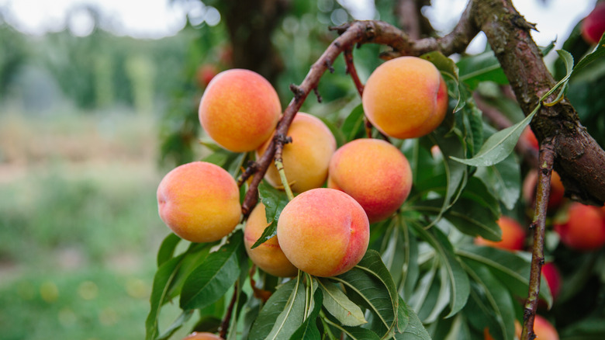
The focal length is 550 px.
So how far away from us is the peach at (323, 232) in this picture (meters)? Its depth is about 0.352 meters.
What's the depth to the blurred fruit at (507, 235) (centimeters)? The blurred fruit at (507, 235) sits about 71.1 centimeters away.
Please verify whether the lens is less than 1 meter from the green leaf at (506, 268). yes
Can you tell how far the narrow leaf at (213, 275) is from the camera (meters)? The depth is 0.404 meters.
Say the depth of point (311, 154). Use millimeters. Around 428 millimeters.
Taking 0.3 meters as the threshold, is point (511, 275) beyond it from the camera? yes
